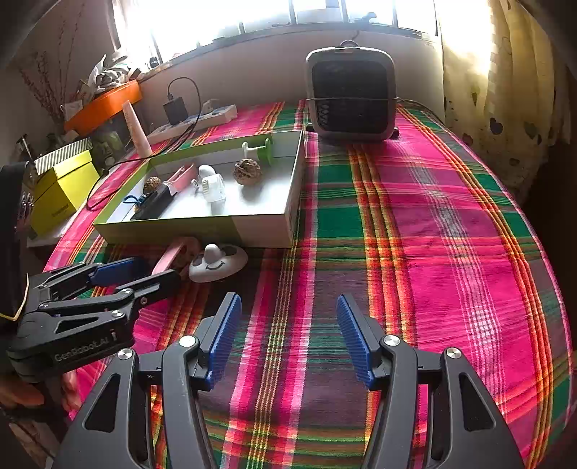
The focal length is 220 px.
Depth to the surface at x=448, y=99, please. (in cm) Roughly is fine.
~40 cm

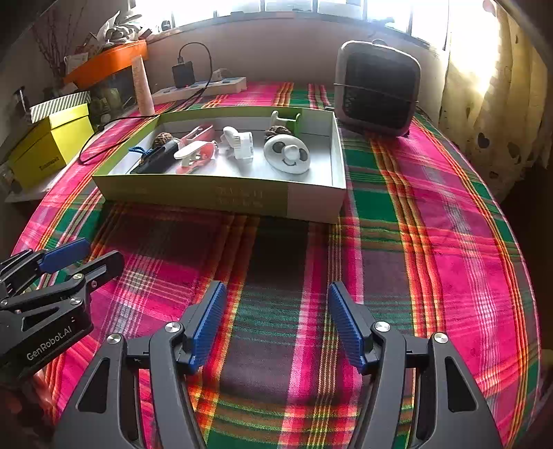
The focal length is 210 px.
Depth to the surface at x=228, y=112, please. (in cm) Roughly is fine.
~23 cm

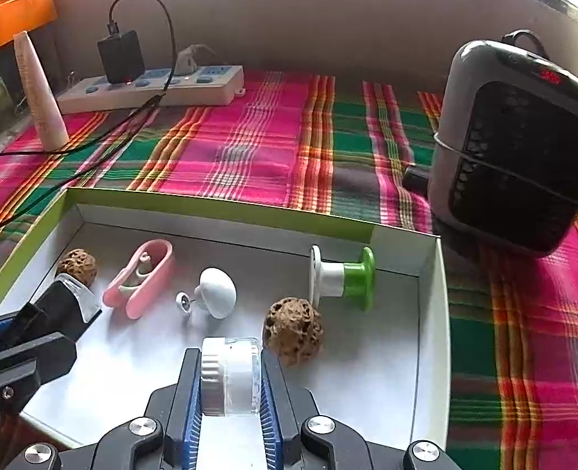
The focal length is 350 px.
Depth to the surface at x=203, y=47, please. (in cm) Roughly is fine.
~40 cm

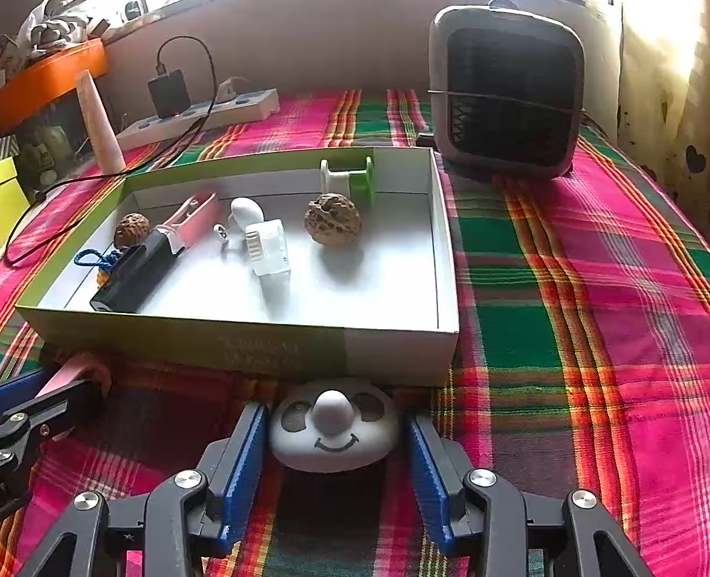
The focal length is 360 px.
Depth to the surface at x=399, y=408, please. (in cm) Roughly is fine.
~12 cm

